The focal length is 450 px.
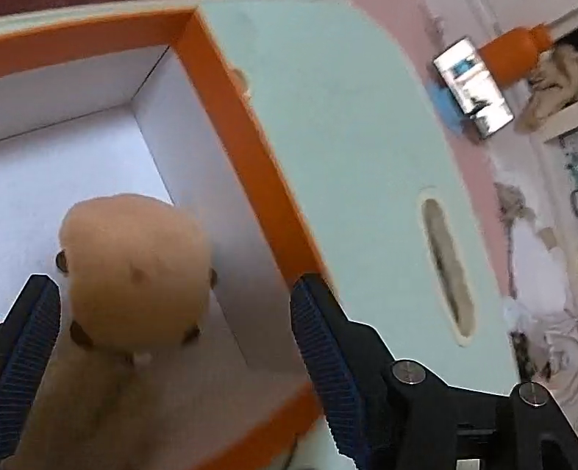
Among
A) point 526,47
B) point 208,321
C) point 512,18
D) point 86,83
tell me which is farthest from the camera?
point 512,18

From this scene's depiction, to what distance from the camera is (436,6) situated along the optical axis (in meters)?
0.745

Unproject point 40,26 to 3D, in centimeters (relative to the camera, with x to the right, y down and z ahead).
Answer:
(-6.1, -5.2, 9.3)

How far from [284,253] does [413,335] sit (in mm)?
142

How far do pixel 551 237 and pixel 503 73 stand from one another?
0.293 metres

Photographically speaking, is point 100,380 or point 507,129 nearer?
point 100,380

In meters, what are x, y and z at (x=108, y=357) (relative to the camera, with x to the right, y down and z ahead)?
(-0.061, 0.045, 0.149)

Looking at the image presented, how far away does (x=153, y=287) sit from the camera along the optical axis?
0.436 feet

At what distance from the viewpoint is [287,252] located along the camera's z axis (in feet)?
0.459

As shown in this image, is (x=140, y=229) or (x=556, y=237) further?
(x=556, y=237)

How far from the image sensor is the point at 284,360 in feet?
0.542

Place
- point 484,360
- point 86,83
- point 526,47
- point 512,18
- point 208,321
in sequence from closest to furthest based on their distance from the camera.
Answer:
point 86,83 < point 208,321 < point 484,360 < point 526,47 < point 512,18

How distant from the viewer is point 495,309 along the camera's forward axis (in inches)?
12.21

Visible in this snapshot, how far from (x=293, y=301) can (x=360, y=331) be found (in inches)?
0.90

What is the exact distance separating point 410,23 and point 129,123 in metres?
0.646

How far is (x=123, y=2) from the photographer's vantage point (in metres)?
0.181

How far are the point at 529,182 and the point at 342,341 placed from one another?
0.765 metres

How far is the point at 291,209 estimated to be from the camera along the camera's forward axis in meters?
0.131

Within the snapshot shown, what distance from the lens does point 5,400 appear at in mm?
67

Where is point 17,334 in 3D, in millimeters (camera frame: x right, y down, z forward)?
(-53, 22, 78)

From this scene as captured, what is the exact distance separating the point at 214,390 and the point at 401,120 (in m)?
0.199

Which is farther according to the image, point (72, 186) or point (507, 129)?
point (507, 129)

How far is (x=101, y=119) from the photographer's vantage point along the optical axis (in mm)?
163
